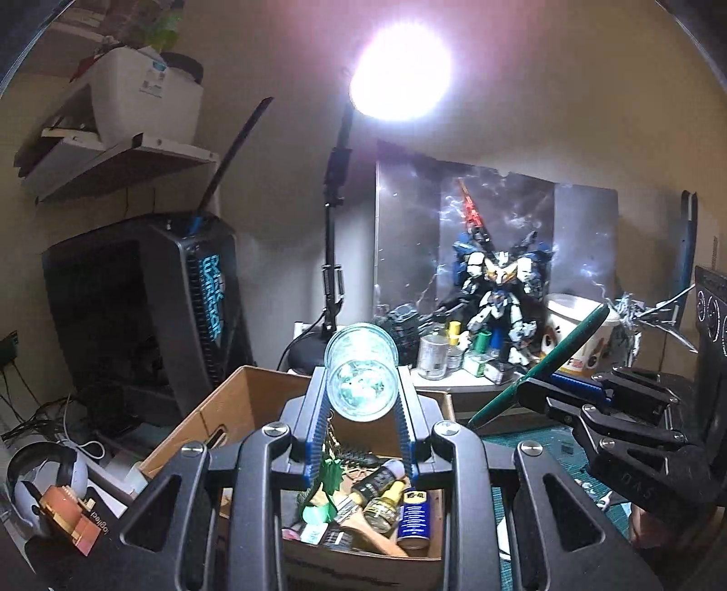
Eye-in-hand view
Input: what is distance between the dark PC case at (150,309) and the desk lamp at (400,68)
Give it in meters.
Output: 0.462 meters.
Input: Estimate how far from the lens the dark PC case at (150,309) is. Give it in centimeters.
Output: 32.2 centimeters.
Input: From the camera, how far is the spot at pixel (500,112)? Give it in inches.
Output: 18.1 inches.
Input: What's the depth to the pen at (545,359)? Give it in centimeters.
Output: 14.3 centimeters.
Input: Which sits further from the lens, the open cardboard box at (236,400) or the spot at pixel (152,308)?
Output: The open cardboard box at (236,400).
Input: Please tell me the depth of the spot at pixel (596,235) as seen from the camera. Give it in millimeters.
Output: 445 millimeters.
